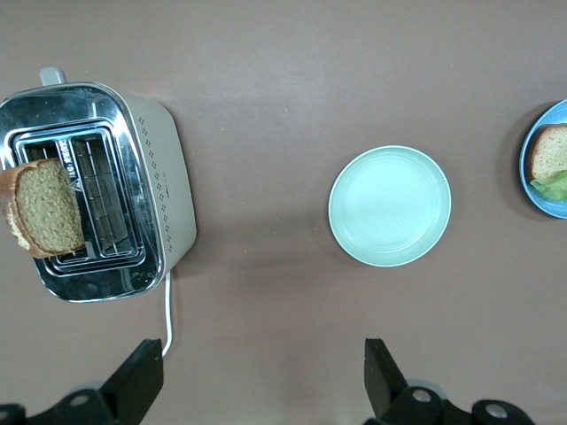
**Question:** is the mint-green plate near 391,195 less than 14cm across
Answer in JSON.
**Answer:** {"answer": false}

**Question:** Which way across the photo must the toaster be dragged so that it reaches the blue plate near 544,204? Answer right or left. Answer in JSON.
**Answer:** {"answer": "right"}

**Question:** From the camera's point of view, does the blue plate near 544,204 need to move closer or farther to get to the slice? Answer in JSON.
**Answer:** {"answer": "closer"}

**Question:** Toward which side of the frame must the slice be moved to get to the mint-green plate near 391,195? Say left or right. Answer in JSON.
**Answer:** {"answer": "right"}

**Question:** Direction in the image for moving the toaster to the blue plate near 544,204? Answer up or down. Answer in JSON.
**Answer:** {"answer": "down"}

